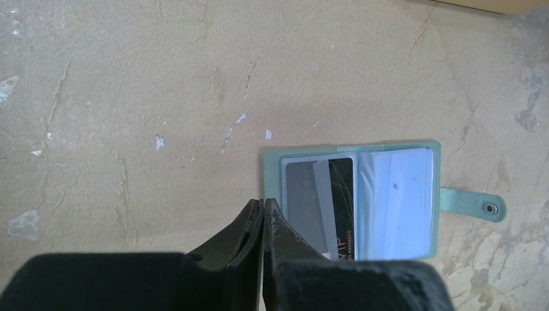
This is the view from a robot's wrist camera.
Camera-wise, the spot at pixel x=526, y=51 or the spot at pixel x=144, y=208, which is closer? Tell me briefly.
The spot at pixel x=144, y=208 is nearer.

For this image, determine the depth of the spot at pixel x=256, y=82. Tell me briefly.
Approximately 190 millimetres.

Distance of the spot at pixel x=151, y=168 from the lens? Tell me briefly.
173 millimetres or so.

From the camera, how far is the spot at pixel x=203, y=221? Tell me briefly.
Close to 186 millimetres.

